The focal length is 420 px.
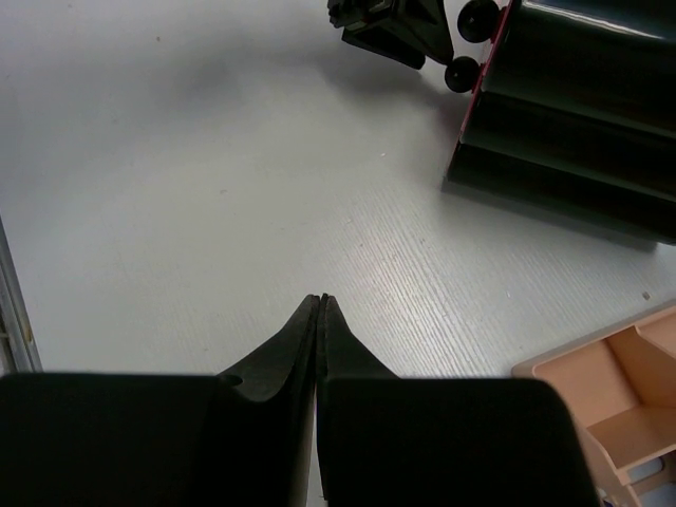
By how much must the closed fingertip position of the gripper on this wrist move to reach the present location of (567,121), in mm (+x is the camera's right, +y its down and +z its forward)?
(146, -100, 100)

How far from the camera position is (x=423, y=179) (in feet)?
1.238

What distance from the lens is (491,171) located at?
31.7cm

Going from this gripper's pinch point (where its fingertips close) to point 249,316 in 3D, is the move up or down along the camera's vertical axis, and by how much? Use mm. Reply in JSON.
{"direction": "down", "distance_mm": 32}

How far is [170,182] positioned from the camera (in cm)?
39.2

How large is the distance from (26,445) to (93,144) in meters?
0.457

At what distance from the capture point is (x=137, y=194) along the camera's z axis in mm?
391

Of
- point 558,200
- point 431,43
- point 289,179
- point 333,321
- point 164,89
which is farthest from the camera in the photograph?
point 164,89

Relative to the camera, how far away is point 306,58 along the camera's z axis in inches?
16.60

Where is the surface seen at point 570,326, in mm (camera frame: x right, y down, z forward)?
(189, 55, 334)

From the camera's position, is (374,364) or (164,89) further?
(164,89)

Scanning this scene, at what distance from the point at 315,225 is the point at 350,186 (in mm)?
49

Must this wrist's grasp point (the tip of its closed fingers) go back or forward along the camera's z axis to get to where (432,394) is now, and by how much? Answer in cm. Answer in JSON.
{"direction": "back", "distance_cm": 11.6}

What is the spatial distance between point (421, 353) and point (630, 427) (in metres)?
0.149

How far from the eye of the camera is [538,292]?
0.343 m

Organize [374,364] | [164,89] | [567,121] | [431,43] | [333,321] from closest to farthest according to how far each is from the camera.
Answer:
1. [374,364]
2. [333,321]
3. [567,121]
4. [431,43]
5. [164,89]

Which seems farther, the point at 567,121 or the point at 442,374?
the point at 442,374

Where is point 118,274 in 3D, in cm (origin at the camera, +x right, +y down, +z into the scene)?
(-19.8, 1.3, 37.0)

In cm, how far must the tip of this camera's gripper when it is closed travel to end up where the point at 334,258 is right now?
21.3

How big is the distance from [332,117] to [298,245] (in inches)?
5.23

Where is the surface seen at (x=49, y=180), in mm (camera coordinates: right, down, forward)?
(-283, -78, 401)

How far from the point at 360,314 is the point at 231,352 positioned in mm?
112

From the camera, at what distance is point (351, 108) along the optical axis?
1.320ft

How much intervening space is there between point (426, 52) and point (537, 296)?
225 mm

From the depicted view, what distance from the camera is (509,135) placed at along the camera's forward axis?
0.273 metres

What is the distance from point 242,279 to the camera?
1.186 feet

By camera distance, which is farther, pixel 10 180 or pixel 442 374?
pixel 10 180
